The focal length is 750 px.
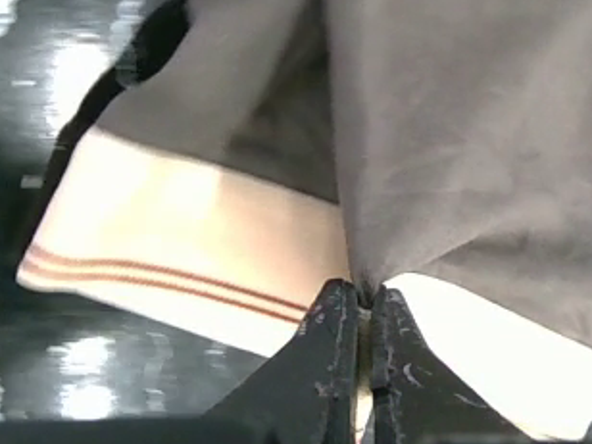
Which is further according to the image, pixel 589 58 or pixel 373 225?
pixel 589 58

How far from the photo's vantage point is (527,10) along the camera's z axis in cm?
19.7

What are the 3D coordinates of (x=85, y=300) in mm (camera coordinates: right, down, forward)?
(-47, 18, 176)

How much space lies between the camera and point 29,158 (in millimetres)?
165

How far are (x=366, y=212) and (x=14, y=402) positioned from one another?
0.089 metres

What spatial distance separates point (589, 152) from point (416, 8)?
0.238ft

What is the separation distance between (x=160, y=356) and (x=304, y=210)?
0.176ft

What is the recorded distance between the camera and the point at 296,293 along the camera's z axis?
169 mm

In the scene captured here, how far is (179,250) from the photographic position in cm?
16.6

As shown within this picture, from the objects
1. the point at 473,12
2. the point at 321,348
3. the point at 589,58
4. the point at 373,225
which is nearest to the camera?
the point at 321,348

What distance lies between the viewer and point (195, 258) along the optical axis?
0.167 metres

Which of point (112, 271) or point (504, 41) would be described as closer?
point (112, 271)

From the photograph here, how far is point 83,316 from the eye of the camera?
17.7cm

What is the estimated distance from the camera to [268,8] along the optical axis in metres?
0.163

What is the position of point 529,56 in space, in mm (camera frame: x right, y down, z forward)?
(63, -45, 197)

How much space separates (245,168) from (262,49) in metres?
0.026

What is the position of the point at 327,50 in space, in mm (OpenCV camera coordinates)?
(7, -39, 171)

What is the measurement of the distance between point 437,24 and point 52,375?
0.401 feet

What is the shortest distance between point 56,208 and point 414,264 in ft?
0.253

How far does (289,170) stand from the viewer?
0.166 metres

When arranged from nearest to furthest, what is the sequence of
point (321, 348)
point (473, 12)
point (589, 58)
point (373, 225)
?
1. point (321, 348)
2. point (373, 225)
3. point (473, 12)
4. point (589, 58)

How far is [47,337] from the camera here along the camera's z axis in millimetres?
175
